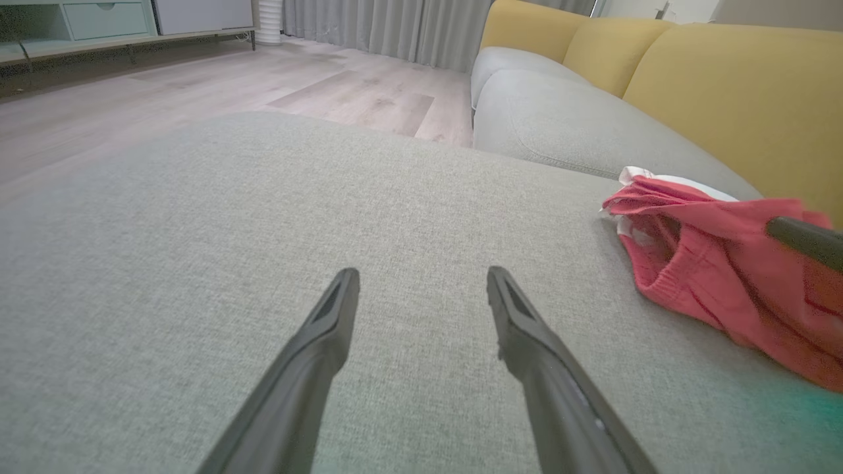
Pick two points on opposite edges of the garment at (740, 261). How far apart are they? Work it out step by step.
Actual size ≈ 7.9 cm
Opposite edges: (709, 324), (772, 199)
Size in the image = √((772 − 709)² + (324 − 199)²) = 140 px
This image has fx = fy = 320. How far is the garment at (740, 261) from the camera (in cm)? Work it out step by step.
Depth = focal length × actual size ÷ size in the image = 320 × 7.9 ÷ 140 = 18.1 cm
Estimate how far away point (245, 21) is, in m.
2.21
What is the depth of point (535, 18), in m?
2.27
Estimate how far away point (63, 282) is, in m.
0.16
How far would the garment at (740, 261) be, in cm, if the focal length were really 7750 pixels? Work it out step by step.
Depth = focal length × actual size ÷ size in the image = 7750 × 7.9 ÷ 140 = 437.3 cm
